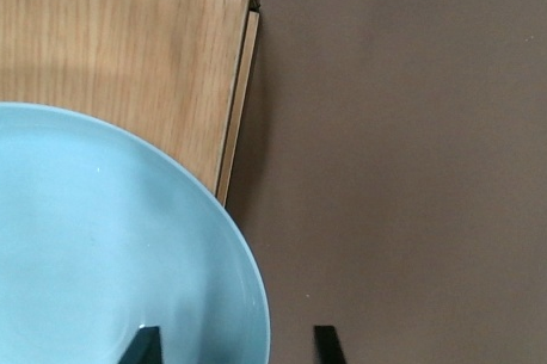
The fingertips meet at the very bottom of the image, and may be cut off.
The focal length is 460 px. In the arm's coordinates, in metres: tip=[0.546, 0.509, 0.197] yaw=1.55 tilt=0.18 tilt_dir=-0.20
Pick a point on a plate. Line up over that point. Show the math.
Plate: at (44, 234)
Where the gripper would land: (242, 303)
Gap right in the picture: about -0.082 m
Gap up in the picture: about 0.029 m
Picture right, in the arm's axes = (cos(yaw), sin(yaw)) = (cos(1.55), sin(1.55)) = (0.021, 1.000)
Picture up, in the arm's axes = (-sin(yaw), cos(yaw)) = (-1.000, 0.021)
Move = gap right * picture right + gap up * picture up = -0.082 * (0.021, 1.000) + 0.029 * (-1.000, 0.021) = (-0.031, -0.081) m
Target = tip + move = (0.546, 0.509) + (-0.031, -0.081) = (0.515, 0.428) m
Distance to move = sqrt((-0.031)^2 + (-0.081)^2) = 0.087 m
Lined up to begin with (within 0.02 m)? 0.087 >= 0.02, so no
